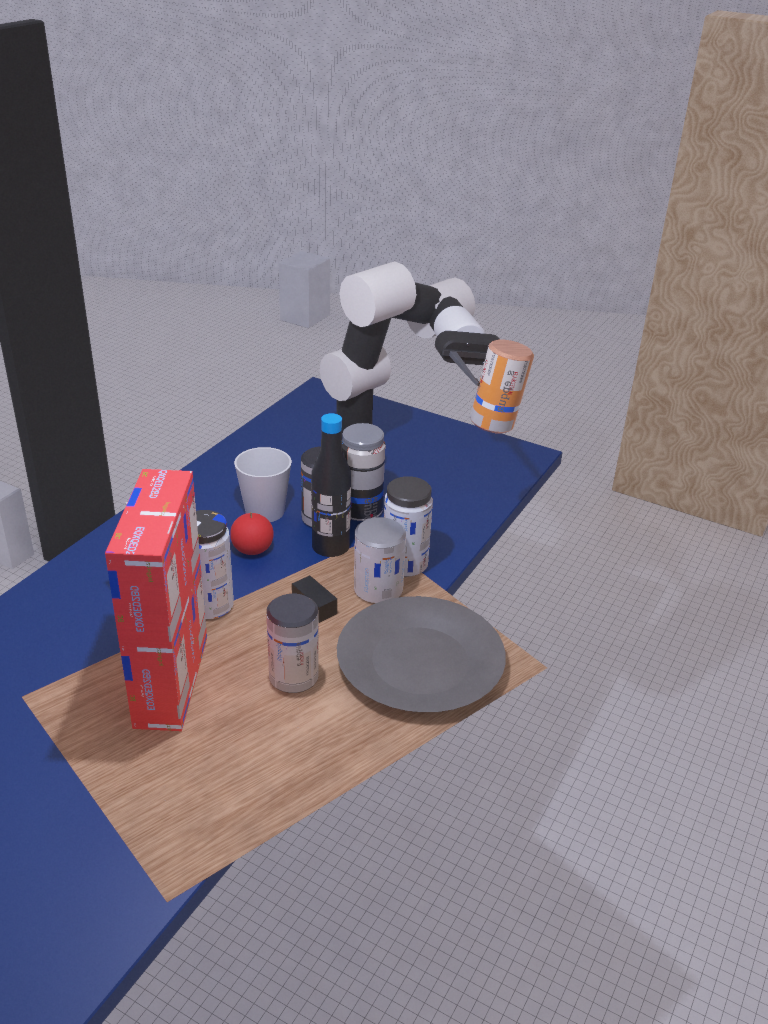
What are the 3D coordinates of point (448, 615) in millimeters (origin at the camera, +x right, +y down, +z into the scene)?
(93, 149, 1435)

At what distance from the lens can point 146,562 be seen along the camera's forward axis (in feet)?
3.617

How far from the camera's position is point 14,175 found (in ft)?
7.615

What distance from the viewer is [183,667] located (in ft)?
4.084

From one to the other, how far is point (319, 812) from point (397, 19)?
10.205ft

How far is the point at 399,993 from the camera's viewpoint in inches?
72.81

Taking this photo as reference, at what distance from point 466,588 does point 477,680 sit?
4.951 ft

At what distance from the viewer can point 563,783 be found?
7.446 feet

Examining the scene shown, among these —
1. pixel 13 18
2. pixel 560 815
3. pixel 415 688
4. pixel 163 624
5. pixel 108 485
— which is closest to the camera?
pixel 163 624

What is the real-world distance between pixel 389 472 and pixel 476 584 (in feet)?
3.758

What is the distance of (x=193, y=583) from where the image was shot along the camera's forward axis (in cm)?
128.1

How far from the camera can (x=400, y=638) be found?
140.6 centimetres

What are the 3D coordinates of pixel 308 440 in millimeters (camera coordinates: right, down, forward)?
(-140, -133, 1853)

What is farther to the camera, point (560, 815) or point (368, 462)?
point (560, 815)

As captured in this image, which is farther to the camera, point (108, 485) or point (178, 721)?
point (108, 485)

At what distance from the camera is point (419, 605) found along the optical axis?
1447 millimetres

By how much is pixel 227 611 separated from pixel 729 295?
6.382 ft
